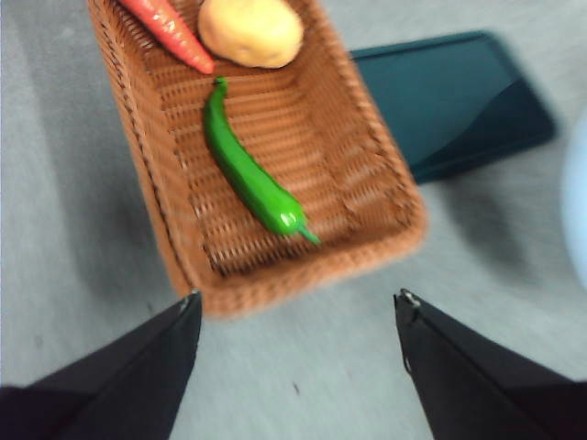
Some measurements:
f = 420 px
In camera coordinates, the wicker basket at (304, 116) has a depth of 395 mm.
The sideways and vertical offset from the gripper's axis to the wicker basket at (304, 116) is 4 mm to the right and 26 mm up.
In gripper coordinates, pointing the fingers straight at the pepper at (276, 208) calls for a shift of 18 mm to the left and 31 mm down.
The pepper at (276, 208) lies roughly 189 mm from the fingertips.
